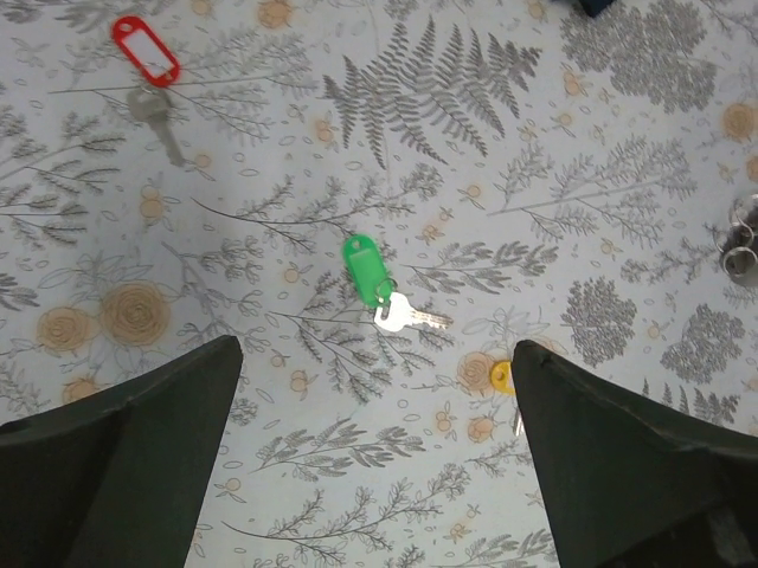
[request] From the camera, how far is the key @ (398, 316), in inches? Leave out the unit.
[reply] 11.9
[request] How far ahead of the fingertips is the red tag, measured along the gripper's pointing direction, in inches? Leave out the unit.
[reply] 8.4
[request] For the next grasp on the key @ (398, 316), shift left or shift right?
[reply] right
